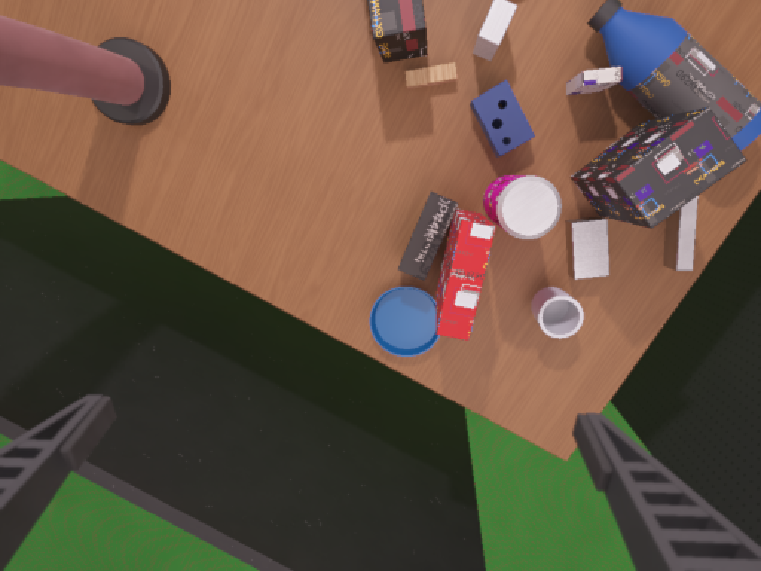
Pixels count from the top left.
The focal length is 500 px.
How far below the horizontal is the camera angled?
approx. 76°

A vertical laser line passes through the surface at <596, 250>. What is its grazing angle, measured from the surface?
approx. 90°

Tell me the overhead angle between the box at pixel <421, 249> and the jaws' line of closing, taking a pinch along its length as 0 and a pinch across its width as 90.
approx. 69°

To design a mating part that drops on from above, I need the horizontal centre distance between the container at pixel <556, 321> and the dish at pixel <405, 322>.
approx. 6 in

